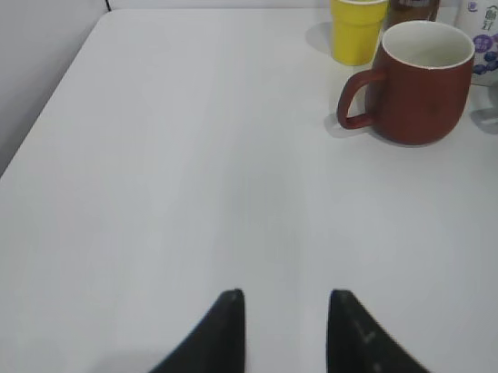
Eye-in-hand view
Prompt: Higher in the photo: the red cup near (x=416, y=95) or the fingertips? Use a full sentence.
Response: In the photo, the red cup near (x=416, y=95) appears higher than the fingertips.

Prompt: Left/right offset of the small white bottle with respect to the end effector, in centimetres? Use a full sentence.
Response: Centering the tool tip on the small white bottle calls for a sideways translation of 19.9 cm to the right.

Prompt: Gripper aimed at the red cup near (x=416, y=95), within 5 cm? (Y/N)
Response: N

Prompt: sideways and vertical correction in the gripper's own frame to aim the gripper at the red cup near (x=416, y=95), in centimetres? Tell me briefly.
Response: You'd move 11.4 cm to the right and 2.5 cm up.

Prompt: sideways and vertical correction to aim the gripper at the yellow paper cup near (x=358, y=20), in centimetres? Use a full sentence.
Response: Depth aside, aligning with the yellow paper cup near (x=358, y=20) needs a move of 8.1 cm to the right and 8.5 cm up.

